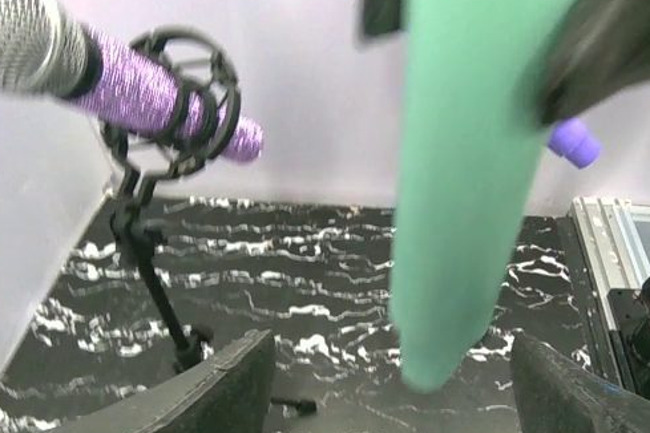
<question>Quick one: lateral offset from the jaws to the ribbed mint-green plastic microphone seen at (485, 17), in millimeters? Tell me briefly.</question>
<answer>Close to 16 mm to the right.</answer>
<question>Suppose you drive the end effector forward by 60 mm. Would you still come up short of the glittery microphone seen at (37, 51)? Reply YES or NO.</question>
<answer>YES.</answer>
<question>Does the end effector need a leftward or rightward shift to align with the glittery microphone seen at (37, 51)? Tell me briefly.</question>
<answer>From what I can see, left.</answer>
